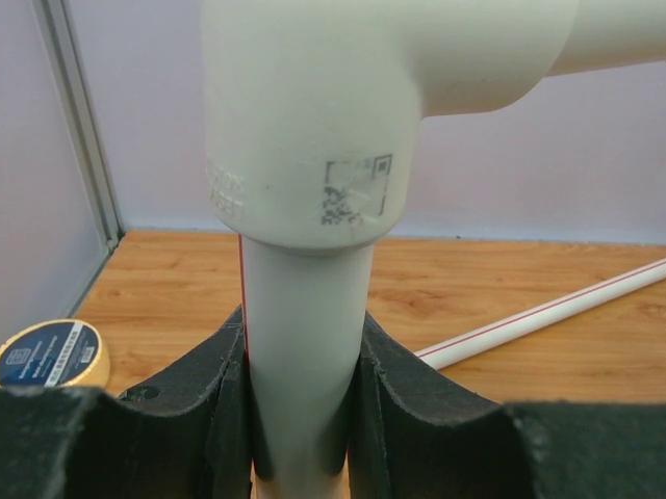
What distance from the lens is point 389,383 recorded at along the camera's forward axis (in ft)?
0.273

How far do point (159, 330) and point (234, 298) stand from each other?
10.1 cm

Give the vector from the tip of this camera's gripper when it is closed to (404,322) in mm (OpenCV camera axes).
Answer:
(97, 71, 409)

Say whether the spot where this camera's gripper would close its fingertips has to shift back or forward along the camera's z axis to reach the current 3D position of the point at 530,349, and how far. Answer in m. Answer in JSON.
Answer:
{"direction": "forward", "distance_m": 0.383}

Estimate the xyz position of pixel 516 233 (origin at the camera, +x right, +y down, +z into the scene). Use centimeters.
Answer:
(29.8, -2.6, 75.0)

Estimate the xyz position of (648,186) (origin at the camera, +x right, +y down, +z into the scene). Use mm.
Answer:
(481, -96, 709)

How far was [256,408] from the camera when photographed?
0.101 m

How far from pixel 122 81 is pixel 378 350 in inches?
24.98

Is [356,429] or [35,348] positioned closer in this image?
[356,429]

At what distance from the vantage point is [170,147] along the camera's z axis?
65.3 cm

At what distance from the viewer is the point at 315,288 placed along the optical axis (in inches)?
2.95

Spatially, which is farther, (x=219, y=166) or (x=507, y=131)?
(x=507, y=131)

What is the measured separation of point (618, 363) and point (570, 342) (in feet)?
0.168

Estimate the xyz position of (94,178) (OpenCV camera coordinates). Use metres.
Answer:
(-0.361, -0.108, 0.656)

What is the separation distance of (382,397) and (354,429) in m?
0.025

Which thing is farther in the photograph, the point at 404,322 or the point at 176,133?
the point at 176,133

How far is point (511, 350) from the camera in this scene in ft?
1.730

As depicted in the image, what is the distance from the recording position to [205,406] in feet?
0.218

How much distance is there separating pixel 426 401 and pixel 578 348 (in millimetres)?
543

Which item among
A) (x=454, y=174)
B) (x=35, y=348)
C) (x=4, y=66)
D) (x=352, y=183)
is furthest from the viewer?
(x=454, y=174)

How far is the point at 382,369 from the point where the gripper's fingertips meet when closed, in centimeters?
6.2

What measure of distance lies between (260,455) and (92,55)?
64.1cm

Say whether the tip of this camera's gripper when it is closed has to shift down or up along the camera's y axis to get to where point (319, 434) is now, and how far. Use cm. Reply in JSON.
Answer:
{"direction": "down", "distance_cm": 2.3}

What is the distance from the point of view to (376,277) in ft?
2.066

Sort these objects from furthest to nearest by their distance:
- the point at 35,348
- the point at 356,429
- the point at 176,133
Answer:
1. the point at 176,133
2. the point at 35,348
3. the point at 356,429

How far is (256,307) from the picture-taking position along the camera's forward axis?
0.267ft

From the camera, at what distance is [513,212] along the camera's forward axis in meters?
0.730
